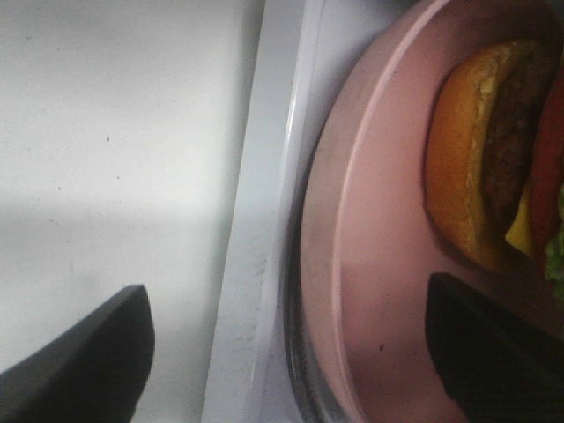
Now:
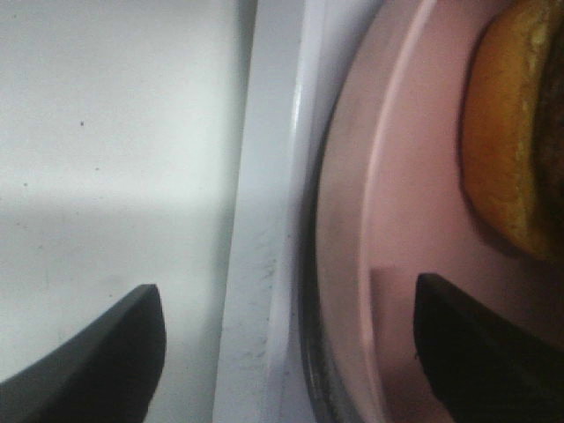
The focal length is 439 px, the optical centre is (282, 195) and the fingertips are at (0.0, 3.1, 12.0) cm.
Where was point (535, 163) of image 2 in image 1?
[484, 190]
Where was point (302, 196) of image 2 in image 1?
[290, 208]
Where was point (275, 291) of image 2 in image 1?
[265, 285]
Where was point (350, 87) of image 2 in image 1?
[330, 126]
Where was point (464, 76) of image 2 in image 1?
[428, 114]
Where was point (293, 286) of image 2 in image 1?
[280, 283]
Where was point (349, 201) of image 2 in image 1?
[327, 214]
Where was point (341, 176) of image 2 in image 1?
[322, 195]
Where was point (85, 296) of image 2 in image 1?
[103, 285]
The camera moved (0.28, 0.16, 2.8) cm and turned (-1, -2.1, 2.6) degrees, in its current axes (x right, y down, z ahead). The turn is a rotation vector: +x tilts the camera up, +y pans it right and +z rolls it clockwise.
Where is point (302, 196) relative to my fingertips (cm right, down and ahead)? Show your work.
Same point in image 1: (290, 208)
Lens distortion: small
With the camera's turn undone = (290, 208) rotated by (1, 2.1, -2.6) degrees = (307, 200)
Parallax in x = 307 - 302 = 5 px, too small to triangulate
Depth ≈ 13.0 cm
Right of the camera = (x - centre x) × depth / focal length = (302 - 282) × 13.0 / 439 = 0.6 cm
Down from the camera = (y - centre y) × depth / focal length = (196 - 195) × 13.0 / 439 = 0.0 cm
Offset = (right, down, depth) - fingertips = (0.6, 0.0, 13.0) - (0.0, 3.1, 12.0) = (0.6, -3.1, 1.0) cm
Between the fingers? no
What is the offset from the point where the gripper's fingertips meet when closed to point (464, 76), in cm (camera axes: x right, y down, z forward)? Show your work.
Same point in image 1: (428, 114)
Lens distortion: small
With the camera's turn undone = (428, 114) rotated by (1, 2.1, -2.6) degrees = (443, 98)
Parallax in y = 98 - 76 = 22 px
Pixels from centre = 98 - 195 = -97 px
Depth = (focal length × move down - pixels from centre × move ahead) / parallax = (439 × 0.16 - (-97) × 2.8) / 22 = (70.24 - (-271.6)) / 22 = 341.84 / 22 = 15.5 cm
Right of the camera = (x - centre x) × depth / focal length = (464 - 282) × 15.5 / 439 = 6.4 cm
Down from the camera = (y - centre y) × depth / focal length = (76 - 195) × 15.5 / 439 = -4.2 cm
Offset = (right, down, depth) - fingertips = (6.4, -4.2, 15.5) - (0.0, 3.1, 12.0) = (6.4, -7.3, 3.5) cm
Between the fingers? no
